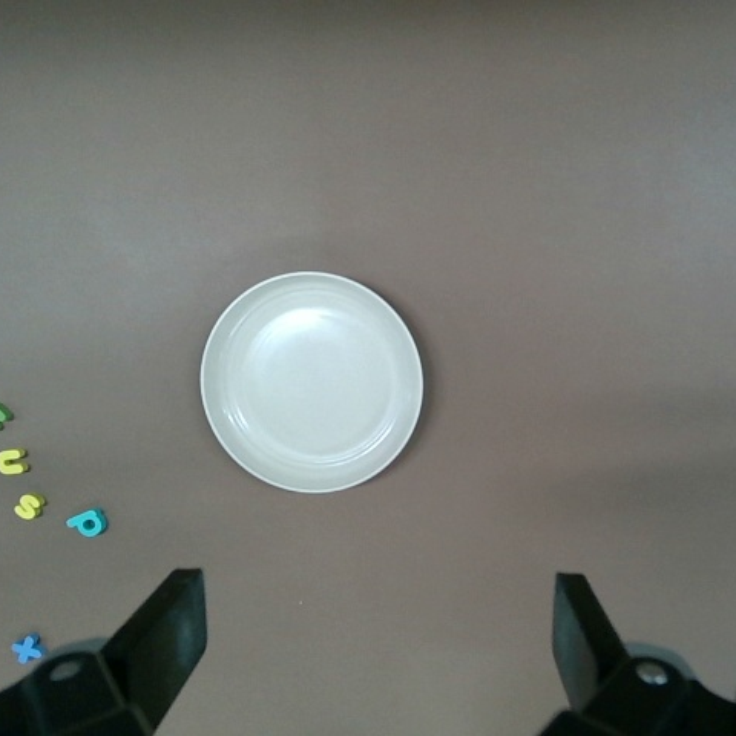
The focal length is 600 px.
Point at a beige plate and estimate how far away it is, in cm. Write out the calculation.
Position in the image: (313, 382)
Edges: (232, 302), (391, 462)
Size in the image = sqrt((391 - 232)^2 + (462 - 302)^2) = 226 px
Actual size ≈ 20.0 cm
Distance = focal length * actual size / size in the image = 600 * 20.0 / 226 = 53.1 cm
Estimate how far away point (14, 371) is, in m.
0.558
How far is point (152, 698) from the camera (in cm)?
12.1
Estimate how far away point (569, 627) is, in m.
0.130
